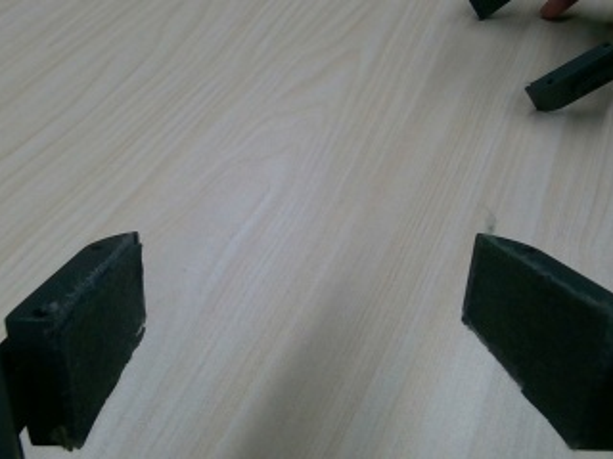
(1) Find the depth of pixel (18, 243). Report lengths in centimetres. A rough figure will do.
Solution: 19cm.
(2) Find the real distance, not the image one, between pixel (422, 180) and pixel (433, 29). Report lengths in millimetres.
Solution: 137mm.
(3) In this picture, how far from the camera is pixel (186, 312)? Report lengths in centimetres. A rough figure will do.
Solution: 18cm.
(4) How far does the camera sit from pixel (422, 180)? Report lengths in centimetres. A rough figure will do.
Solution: 22cm.
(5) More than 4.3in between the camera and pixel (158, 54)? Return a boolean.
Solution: True
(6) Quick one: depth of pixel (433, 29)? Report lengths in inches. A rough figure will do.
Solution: 12in.
